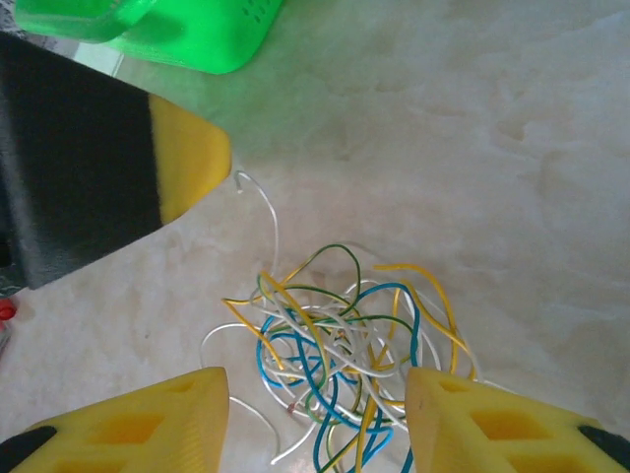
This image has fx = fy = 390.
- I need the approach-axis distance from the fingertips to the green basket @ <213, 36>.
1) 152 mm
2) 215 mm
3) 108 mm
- 2
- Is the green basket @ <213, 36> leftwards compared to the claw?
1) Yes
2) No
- 1
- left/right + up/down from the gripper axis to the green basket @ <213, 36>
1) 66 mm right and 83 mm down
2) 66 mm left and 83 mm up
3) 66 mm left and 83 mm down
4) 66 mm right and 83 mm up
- 2
